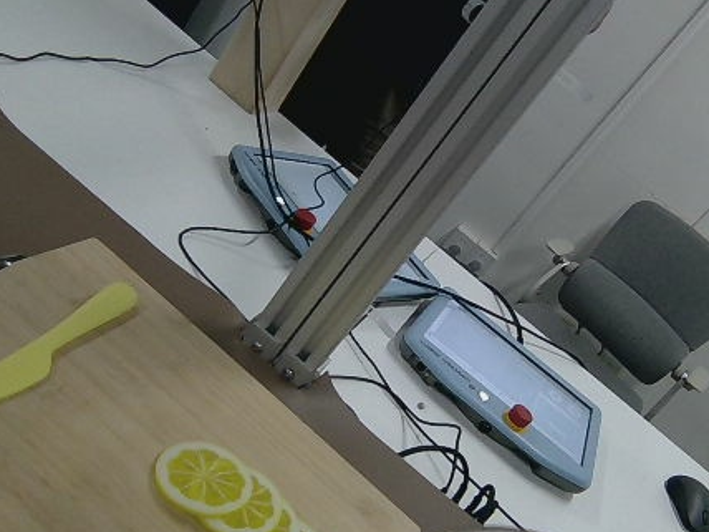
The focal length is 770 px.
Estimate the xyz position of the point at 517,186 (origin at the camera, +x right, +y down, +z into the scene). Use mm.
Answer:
(528, -258, 2450)

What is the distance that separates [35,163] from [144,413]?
273 millimetres

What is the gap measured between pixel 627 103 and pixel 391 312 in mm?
1546

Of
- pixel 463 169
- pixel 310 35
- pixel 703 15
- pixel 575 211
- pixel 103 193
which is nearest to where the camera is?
pixel 463 169

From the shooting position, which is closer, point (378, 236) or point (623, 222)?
point (378, 236)

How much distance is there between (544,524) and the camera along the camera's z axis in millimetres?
852

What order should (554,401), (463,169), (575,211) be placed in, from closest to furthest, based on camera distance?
(463,169), (554,401), (575,211)

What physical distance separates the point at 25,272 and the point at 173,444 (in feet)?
0.511

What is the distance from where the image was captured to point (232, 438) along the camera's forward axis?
51.5 cm

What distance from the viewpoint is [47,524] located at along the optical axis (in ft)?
1.311

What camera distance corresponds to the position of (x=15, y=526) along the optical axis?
390 mm

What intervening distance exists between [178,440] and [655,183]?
6.909ft

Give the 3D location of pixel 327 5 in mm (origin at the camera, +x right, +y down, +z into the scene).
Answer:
(-41, -406, 1214)

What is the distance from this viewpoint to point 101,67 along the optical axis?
1097 millimetres

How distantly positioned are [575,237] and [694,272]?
411 mm

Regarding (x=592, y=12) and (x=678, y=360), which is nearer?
(x=592, y=12)

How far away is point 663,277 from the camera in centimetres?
218.2

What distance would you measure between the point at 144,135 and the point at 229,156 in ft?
0.377

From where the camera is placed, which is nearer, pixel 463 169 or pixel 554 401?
pixel 463 169

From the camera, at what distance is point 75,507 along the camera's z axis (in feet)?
1.362

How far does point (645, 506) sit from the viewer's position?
1.020 m

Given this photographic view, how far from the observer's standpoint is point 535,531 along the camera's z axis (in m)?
0.834

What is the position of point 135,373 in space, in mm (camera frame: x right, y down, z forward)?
(-142, 70, 511)
